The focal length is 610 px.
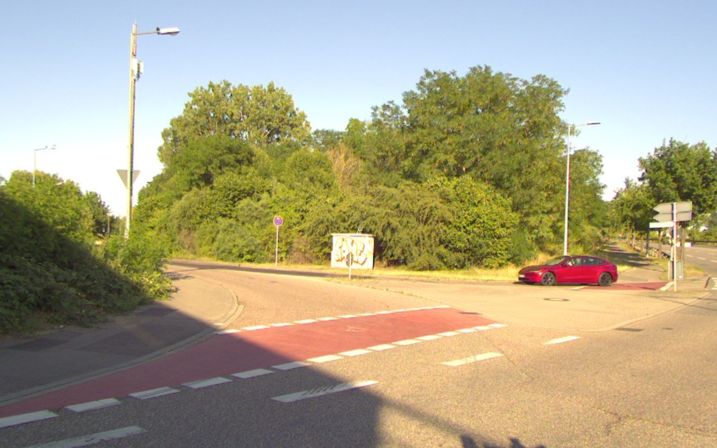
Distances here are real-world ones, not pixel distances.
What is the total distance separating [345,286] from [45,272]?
1197 cm

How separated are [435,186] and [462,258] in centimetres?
454

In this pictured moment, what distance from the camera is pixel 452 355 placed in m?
8.83

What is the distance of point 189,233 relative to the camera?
4484 cm

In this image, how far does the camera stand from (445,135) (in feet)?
174

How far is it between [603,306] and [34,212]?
14528 millimetres

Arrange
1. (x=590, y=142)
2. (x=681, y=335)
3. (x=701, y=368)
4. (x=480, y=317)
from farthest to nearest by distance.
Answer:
(x=590, y=142) > (x=480, y=317) > (x=681, y=335) > (x=701, y=368)

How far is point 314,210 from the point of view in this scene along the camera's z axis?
1542 inches

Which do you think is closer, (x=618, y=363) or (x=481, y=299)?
(x=618, y=363)

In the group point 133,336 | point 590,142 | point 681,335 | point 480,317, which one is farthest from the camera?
point 590,142

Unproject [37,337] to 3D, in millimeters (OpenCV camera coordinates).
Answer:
(-4883, 1647, 8773)

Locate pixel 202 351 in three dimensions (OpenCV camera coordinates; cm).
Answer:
(-219, 174, 836)

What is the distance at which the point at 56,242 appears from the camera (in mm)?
12259

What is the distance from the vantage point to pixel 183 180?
52296 mm

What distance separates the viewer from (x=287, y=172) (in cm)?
4696

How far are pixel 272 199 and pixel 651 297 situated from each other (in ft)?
91.5

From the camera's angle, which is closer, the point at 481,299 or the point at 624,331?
the point at 624,331

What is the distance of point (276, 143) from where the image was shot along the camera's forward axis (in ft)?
257

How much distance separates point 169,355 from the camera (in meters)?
8.19

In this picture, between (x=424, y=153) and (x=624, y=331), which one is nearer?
(x=624, y=331)

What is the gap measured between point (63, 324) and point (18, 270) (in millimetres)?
1680

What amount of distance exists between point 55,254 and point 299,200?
101ft

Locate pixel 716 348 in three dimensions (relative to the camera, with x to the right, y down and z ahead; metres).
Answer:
(5.74, 1.96, 10.41)
